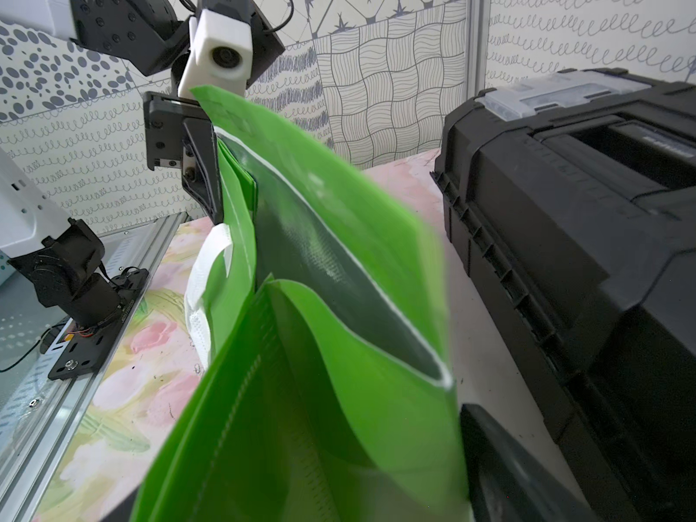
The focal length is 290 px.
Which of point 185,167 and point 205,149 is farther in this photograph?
point 185,167

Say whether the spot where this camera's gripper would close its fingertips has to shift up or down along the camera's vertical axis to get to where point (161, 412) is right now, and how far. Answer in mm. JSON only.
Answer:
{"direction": "down", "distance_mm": 114}

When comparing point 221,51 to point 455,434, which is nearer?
point 455,434

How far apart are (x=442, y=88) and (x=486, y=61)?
0.09 metres

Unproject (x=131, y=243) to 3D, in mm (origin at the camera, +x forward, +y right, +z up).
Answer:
(638, -483, 36)

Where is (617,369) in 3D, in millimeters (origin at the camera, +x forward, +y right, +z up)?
(157, 141, -53)

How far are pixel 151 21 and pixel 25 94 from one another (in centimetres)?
52.8

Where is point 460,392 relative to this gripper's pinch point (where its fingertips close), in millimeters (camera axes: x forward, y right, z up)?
(192, 110, -70)

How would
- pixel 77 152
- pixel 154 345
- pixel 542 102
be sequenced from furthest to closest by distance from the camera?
1. pixel 77 152
2. pixel 154 345
3. pixel 542 102

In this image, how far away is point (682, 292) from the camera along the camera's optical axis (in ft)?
0.42

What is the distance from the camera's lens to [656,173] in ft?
0.67

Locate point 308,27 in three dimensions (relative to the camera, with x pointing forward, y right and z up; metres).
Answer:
(0.545, -0.075, 0.414)

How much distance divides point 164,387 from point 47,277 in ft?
0.71

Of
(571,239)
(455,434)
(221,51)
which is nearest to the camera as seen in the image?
(455,434)

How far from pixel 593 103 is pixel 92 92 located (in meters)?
0.79

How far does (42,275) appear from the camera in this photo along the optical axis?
37.9 centimetres

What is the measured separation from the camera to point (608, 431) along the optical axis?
0.16 meters

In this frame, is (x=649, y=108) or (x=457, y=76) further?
(x=457, y=76)

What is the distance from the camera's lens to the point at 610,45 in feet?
1.21

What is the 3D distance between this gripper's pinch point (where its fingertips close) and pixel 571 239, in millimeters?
168

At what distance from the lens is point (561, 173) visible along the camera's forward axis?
0.650 feet

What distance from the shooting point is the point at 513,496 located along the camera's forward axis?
2.72 inches

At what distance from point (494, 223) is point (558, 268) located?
0.09 m

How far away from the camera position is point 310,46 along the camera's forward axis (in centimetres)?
56.2

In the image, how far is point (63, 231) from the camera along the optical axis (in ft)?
1.28

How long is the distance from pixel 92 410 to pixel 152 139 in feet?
1.08

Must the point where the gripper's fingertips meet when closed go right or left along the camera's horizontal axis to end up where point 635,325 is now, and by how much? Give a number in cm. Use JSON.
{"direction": "right", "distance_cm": 13.8}
